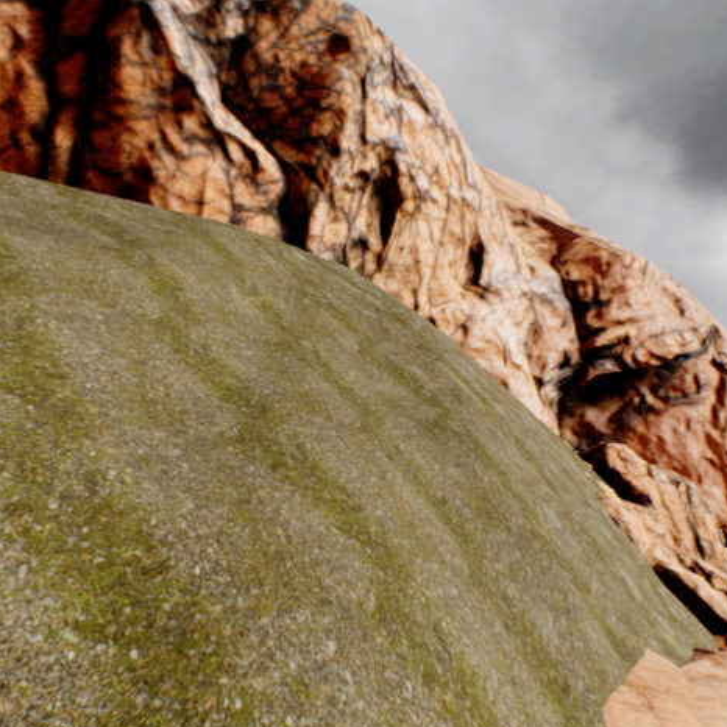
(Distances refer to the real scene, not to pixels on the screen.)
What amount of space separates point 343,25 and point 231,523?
927 inches

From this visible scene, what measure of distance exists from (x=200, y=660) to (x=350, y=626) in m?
1.58

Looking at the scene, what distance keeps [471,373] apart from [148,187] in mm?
13777

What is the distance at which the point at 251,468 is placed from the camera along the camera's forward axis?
6473 mm

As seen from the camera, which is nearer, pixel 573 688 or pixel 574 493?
pixel 573 688

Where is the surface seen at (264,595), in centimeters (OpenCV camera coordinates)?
(-93, 218, 457)

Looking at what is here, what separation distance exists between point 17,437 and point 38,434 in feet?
0.74

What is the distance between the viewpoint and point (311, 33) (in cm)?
2209

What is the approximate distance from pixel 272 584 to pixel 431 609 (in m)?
2.36

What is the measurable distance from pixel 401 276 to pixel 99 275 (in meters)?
17.7

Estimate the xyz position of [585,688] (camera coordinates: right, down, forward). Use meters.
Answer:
(3.53, 5.19, 7.83)

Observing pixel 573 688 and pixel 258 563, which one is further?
pixel 573 688

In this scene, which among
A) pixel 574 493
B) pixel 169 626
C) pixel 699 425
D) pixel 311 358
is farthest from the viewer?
pixel 699 425

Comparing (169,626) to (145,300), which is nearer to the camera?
(169,626)

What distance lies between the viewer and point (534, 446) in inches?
618

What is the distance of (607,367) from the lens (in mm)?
35271

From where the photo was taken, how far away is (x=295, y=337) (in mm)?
12220

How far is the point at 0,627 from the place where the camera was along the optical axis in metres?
3.37

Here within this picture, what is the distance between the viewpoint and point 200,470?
599 centimetres

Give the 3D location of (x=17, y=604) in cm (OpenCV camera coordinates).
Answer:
(-258, 180, 356)

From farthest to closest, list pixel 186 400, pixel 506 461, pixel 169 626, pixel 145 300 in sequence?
pixel 506 461, pixel 145 300, pixel 186 400, pixel 169 626

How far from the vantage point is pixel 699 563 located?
18.7 meters

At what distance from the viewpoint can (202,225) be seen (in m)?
15.9
